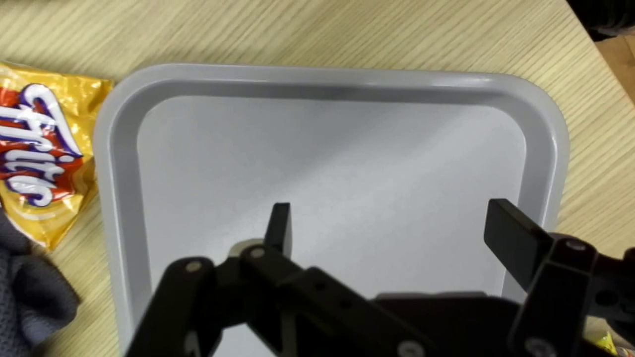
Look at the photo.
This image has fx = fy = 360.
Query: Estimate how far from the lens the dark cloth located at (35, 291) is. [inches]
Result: 10.1 inches.
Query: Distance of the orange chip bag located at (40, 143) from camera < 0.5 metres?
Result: Yes.
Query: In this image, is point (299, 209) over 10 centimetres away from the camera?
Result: Yes.
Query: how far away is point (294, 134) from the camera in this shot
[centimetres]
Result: 24.9 centimetres.
